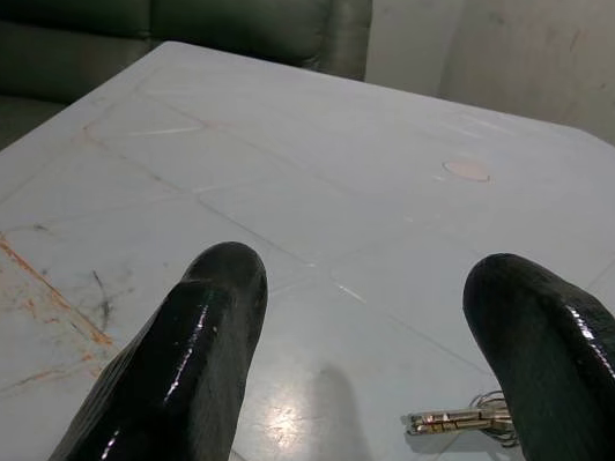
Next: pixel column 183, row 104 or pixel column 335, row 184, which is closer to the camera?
Pixel column 335, row 184
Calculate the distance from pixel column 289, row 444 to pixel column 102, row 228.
17.4 centimetres
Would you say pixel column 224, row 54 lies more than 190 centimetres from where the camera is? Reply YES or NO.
NO
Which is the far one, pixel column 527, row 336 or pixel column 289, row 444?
Pixel column 289, row 444
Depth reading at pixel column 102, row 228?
28.2 centimetres
